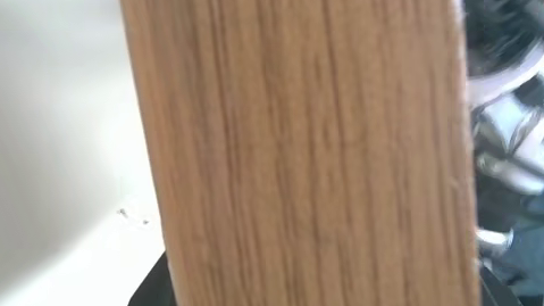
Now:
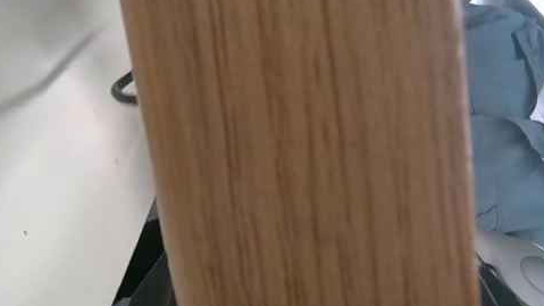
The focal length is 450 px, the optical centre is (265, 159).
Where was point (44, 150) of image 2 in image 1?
hidden
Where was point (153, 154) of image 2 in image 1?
on the gripper
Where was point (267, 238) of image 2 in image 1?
moved
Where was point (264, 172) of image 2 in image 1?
moved
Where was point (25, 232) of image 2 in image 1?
hidden
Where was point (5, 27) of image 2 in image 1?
hidden
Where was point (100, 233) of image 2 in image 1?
hidden
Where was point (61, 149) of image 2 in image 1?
hidden
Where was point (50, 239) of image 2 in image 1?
hidden
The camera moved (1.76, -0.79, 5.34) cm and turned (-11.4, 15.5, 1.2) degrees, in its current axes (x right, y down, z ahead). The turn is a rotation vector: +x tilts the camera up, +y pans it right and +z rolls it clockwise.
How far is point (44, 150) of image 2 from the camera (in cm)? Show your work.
In image 1: hidden, so can't triangulate
Depth by eye ≈ 24.5 cm
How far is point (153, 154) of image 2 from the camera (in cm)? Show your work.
In image 1: it moves with the camera, so can't triangulate
Depth by eye ≈ 5.6 cm
